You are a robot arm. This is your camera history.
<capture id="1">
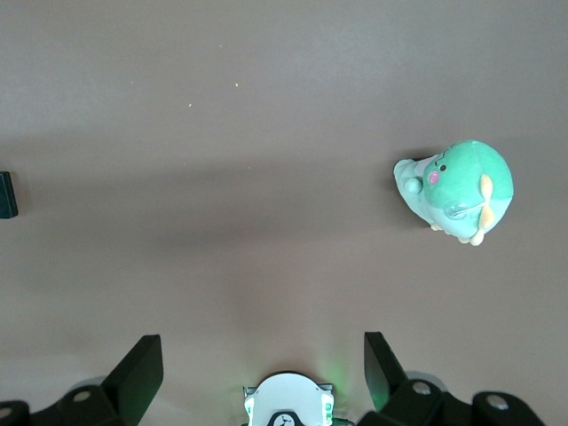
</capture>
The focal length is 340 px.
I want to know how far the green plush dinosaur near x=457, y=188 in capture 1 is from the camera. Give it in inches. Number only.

16.1

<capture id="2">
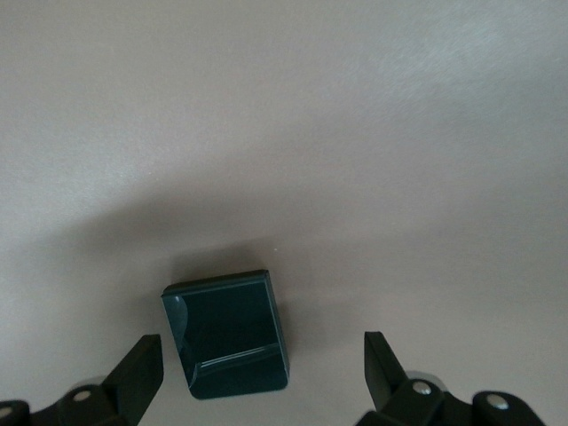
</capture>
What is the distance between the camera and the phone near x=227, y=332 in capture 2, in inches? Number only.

8.8

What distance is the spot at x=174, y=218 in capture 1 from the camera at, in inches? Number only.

24.1

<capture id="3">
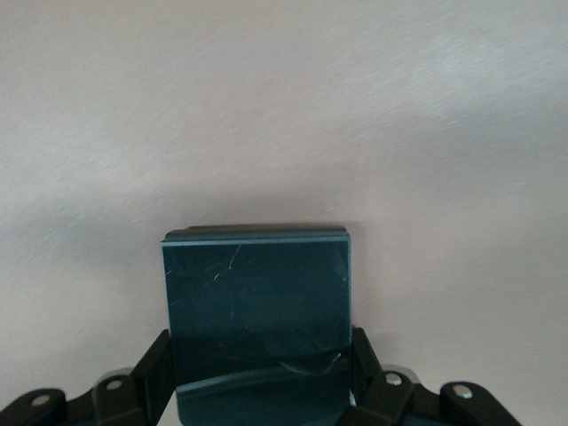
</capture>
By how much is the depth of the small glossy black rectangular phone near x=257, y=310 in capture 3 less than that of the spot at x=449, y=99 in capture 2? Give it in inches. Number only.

3.0

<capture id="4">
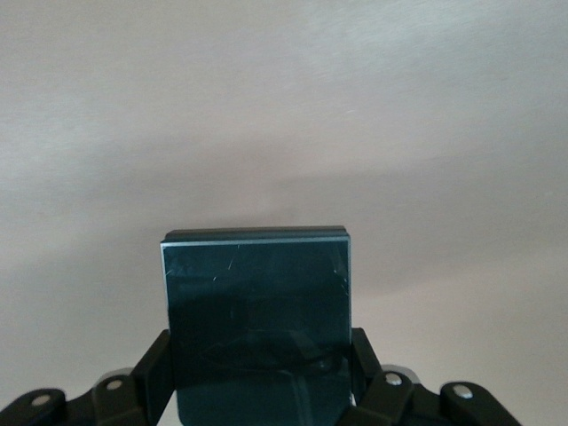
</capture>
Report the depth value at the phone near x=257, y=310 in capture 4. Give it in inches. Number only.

5.0

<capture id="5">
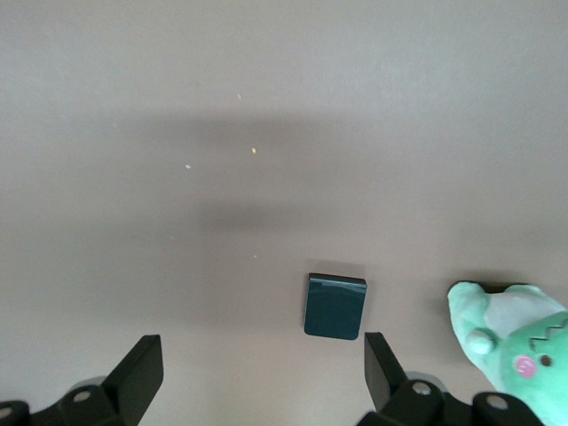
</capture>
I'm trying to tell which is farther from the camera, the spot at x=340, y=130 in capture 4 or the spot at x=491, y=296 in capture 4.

spot at x=491, y=296 in capture 4

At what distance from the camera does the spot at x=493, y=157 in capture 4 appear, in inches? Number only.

8.4

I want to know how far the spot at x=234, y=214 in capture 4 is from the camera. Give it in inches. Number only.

8.5

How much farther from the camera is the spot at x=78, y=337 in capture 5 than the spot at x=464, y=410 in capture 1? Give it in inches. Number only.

16.2

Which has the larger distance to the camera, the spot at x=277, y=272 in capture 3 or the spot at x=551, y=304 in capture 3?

spot at x=551, y=304 in capture 3

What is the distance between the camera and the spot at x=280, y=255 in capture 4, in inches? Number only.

4.9

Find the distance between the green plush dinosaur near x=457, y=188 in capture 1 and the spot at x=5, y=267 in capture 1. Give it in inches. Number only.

31.4

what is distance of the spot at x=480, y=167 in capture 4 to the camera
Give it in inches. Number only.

8.5

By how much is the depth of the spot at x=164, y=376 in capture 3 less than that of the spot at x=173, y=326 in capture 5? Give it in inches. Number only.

13.8

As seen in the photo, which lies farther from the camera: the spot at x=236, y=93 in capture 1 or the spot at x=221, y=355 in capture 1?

spot at x=221, y=355 in capture 1

